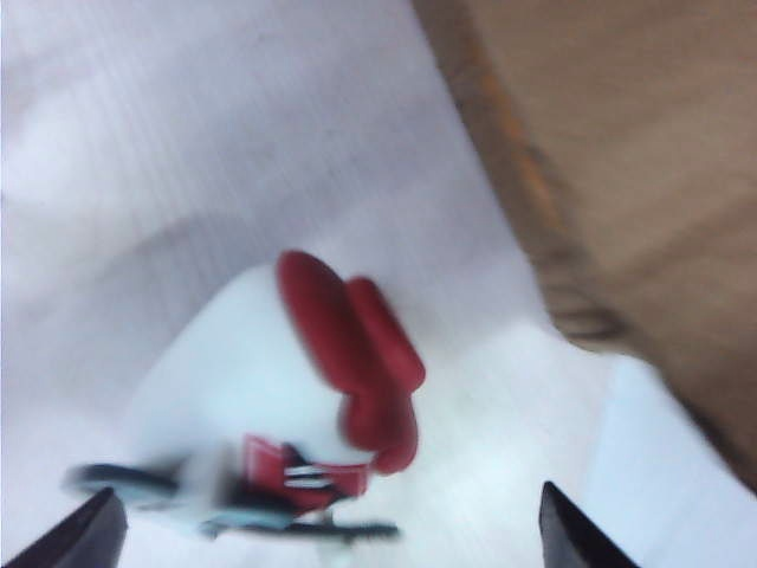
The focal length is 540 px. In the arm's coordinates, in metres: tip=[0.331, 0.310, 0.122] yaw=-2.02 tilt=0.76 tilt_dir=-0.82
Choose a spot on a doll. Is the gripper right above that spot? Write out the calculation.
Doll: pixel (278, 402)
Going straight down, the gripper lands at: (312, 467)
Error right in the picture ≈ -0.007 m
Error up in the picture ≈ 0.013 m
Picture right, in the arm's axes = (cos(yaw), sin(yaw)) = (cos(-2.02), sin(-2.02)) = (-0.434, -0.901)
Picture up, in the arm's axes = (-sin(yaw), cos(yaw)) = (0.901, -0.434)
Move = error right × picture right + error up × picture up = -0.007 × (-0.434, -0.901) + 0.013 × (0.901, -0.434) = (0.015, 0.001) m
Goal = tip + move = (0.331, 0.310) + (0.015, 0.001) = (0.346, 0.311) m
Distance to move = √(0.015² + 0.001²) = 0.015 m
Lined up (within 0.02 m)? 0.015 < 0.02, so yes
